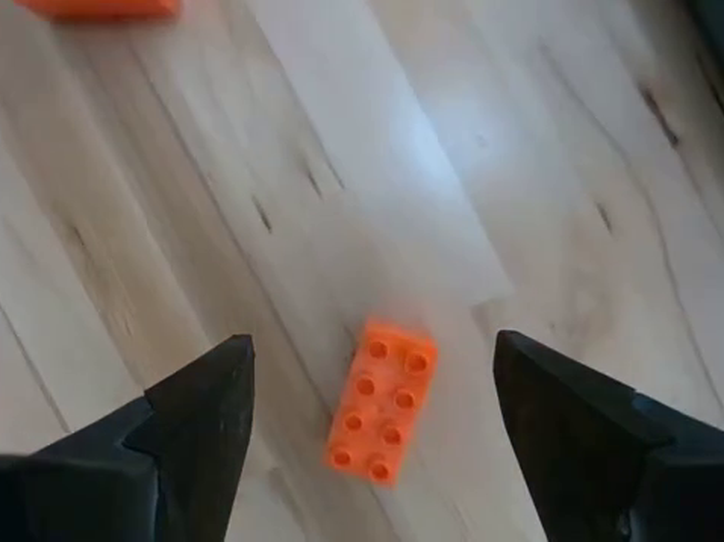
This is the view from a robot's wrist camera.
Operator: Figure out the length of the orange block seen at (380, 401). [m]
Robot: 0.065m.
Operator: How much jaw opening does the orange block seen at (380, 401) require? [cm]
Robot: 3.1cm.
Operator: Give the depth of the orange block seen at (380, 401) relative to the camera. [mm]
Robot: 199mm.
